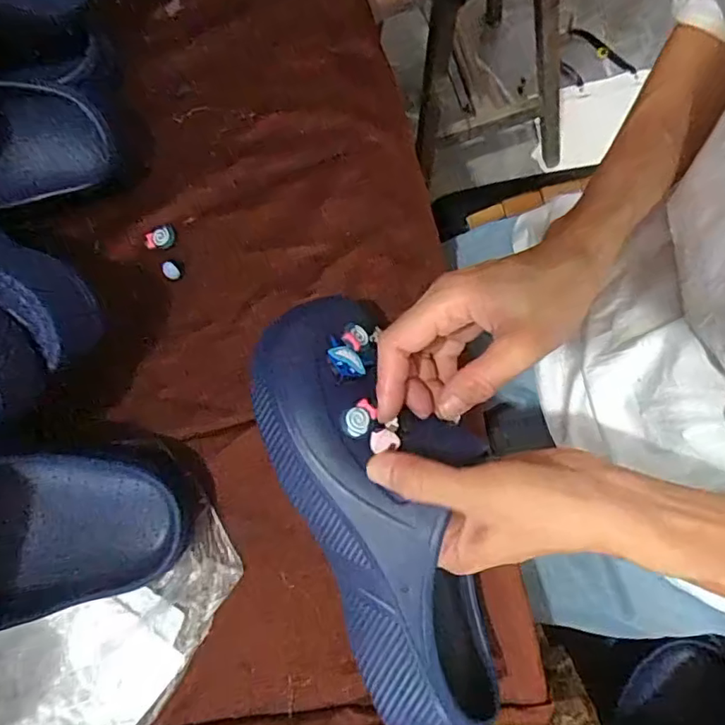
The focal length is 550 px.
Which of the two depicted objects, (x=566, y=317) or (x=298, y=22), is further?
(x=298, y=22)

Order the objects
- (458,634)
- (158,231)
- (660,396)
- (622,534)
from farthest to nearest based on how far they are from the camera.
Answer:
(158,231) → (660,396) → (458,634) → (622,534)

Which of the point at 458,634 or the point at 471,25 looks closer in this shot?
the point at 458,634

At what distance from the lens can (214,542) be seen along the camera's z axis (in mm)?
391

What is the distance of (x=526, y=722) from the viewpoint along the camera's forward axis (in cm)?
33.7

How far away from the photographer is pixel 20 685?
1.215ft

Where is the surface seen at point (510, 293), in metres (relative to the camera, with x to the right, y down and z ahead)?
(0.075, -0.035, 0.279)

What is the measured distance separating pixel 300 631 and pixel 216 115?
1.371 feet

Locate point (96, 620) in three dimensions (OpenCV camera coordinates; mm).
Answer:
(-188, 182, 388)

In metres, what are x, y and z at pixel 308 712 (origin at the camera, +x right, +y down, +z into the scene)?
(-0.036, 0.231, 0.364)

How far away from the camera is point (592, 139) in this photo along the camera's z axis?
3.863 ft

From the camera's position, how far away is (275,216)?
0.449 meters

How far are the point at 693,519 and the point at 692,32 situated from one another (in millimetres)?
285

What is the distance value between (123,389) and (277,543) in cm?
17.0

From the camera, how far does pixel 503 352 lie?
0.284 meters

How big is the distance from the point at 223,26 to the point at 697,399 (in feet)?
1.615

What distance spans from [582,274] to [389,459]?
0.134 m

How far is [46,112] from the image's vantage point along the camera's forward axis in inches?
16.86

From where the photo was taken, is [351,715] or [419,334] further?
[351,715]

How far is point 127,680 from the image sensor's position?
0.379m

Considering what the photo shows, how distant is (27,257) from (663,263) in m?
0.429

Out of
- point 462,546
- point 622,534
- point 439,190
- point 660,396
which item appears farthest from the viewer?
point 439,190

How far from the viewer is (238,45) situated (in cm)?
49.5
